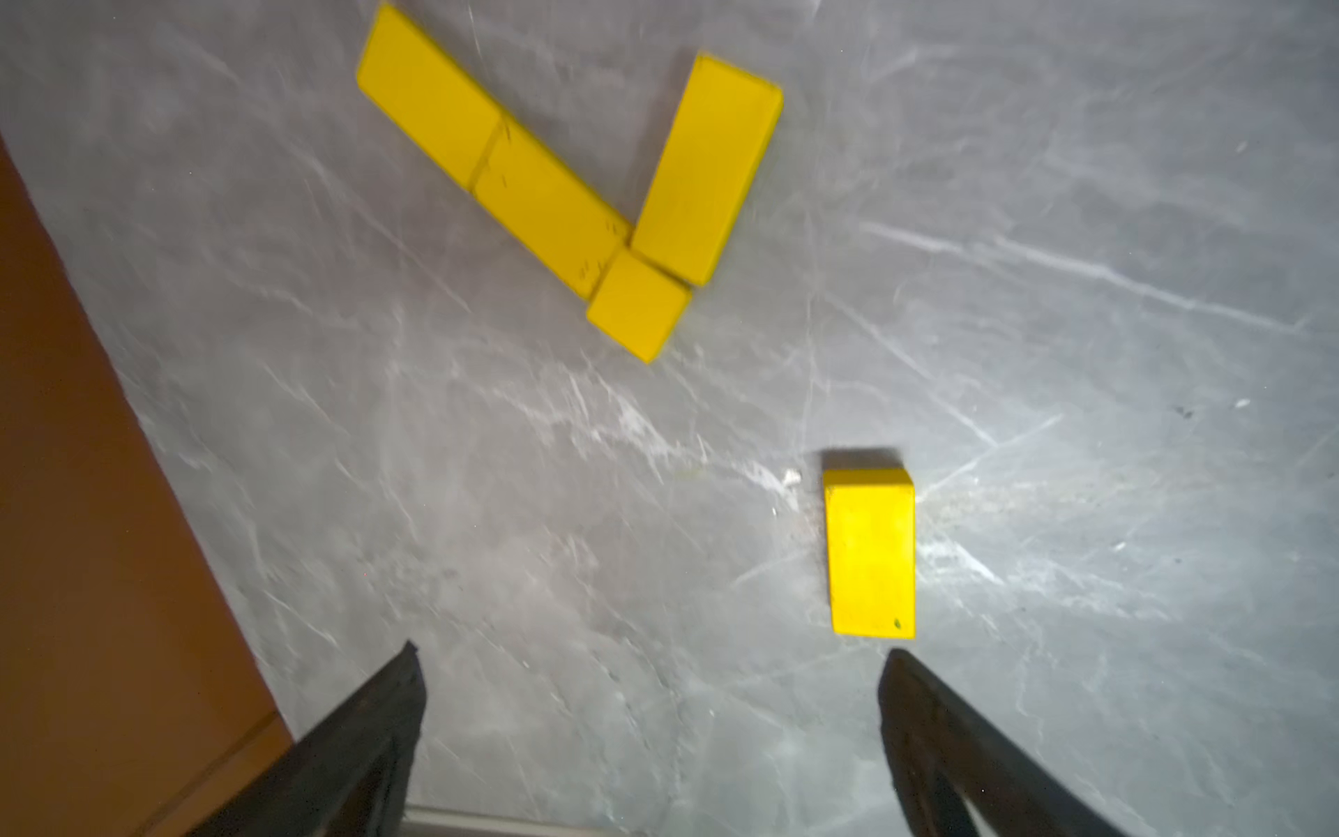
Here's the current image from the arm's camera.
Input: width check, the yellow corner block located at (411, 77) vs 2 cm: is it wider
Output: yes
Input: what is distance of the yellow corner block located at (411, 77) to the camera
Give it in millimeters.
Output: Roughly 174 mm.
